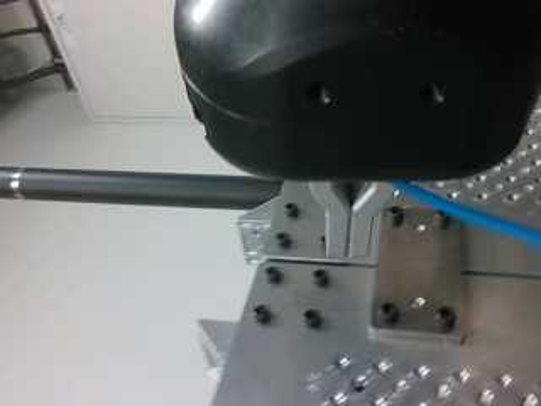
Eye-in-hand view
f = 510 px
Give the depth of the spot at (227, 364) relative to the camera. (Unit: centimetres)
27.7 centimetres
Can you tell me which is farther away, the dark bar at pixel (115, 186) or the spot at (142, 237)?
The spot at (142, 237)
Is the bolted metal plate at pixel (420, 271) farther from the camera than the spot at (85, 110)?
No
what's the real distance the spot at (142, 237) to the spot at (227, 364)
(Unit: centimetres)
117.0 centimetres
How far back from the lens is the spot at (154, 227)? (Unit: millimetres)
1427 millimetres
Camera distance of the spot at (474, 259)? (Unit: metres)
0.303 metres
